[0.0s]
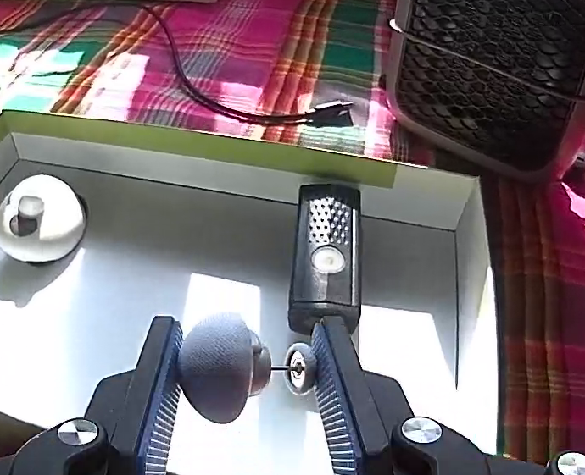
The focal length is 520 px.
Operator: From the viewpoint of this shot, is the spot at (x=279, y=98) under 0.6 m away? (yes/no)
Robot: Yes.
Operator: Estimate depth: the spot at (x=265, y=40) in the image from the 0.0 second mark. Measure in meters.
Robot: Approximately 0.365 m.
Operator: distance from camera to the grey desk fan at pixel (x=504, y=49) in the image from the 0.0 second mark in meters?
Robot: Approximately 0.223 m.
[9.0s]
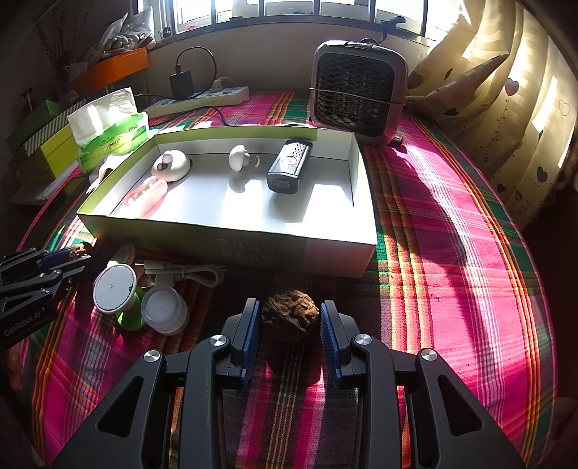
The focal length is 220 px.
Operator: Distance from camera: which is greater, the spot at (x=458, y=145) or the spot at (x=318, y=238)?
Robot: The spot at (x=458, y=145).
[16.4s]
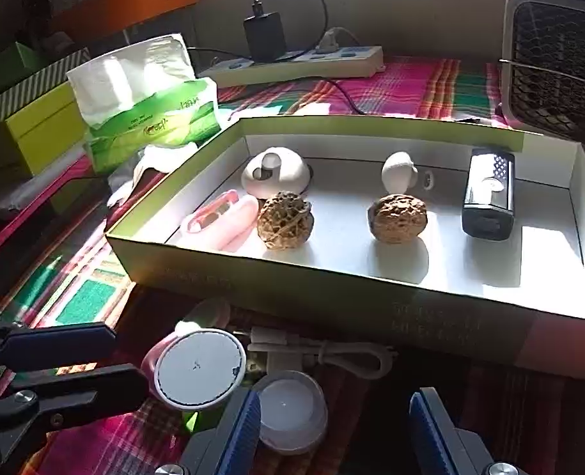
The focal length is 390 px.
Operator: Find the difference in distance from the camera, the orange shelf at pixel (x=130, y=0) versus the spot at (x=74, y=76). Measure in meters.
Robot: Approximately 0.192 m.
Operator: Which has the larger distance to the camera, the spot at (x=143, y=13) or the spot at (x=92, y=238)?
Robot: The spot at (x=143, y=13).
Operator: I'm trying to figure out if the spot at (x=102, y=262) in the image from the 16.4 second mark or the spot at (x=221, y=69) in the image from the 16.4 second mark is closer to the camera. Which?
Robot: The spot at (x=102, y=262) in the image from the 16.4 second mark.
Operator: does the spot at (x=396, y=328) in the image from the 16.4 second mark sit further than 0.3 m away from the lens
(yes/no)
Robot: No.
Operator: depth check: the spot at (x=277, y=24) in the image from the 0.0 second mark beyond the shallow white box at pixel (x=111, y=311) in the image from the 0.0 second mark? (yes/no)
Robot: Yes.
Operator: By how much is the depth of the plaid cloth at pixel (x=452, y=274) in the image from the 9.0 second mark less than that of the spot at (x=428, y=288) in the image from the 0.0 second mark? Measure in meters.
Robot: 0.085 m.
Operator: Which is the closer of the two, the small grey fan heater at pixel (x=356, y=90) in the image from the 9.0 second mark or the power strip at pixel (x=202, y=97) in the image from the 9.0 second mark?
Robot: The small grey fan heater.
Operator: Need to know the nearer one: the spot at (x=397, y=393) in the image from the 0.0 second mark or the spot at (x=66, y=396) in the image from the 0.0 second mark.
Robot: The spot at (x=397, y=393) in the image from the 0.0 second mark.
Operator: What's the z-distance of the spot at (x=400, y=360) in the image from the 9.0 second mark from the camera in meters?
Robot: Approximately 0.068 m.
